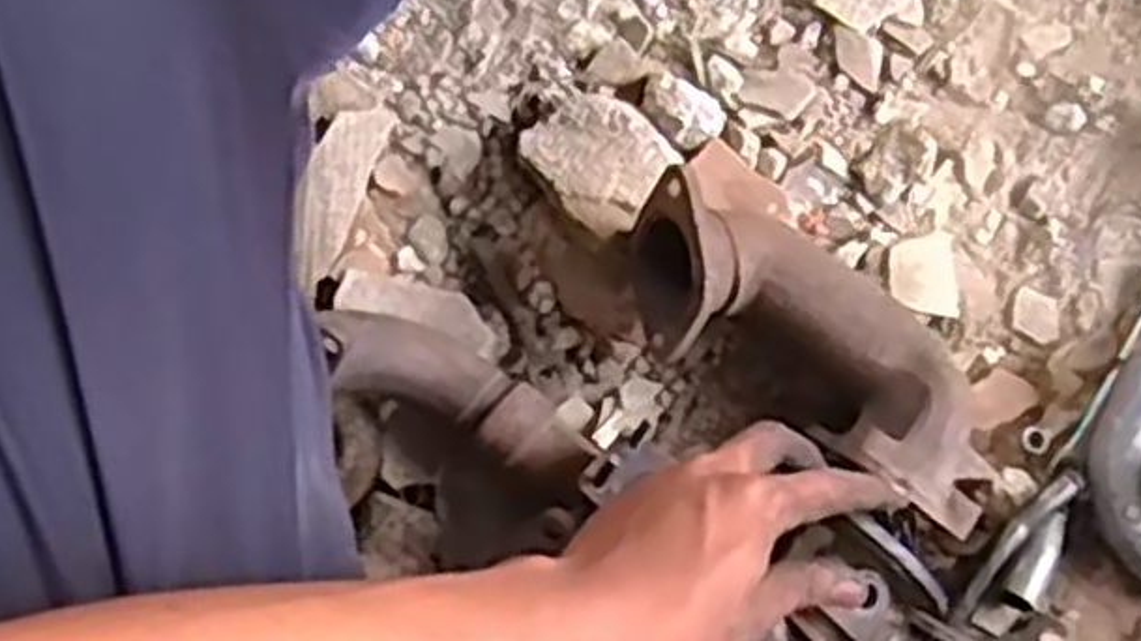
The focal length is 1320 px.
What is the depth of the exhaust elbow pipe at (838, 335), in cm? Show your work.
Edges: (631, 235), (976, 457)
Actual size: about 22.9 cm
Size in the image = sqrt((976 - 631)^2 + (457 - 235)^2) = 410 px
Depth = focal length * actual size / size in the image = 1320 * 22.9 / 410 = 73.7 cm
